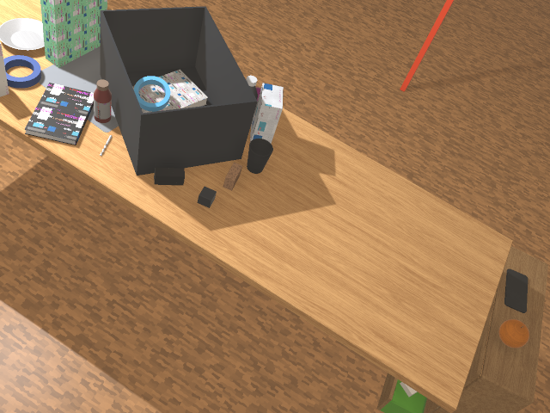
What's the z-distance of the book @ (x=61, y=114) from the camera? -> 1.54 m
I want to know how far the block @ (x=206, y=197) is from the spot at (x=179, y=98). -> 0.37 m
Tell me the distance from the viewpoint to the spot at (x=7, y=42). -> 1.66 m
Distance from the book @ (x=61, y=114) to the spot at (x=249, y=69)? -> 1.79 m
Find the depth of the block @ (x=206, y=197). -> 1.46 m
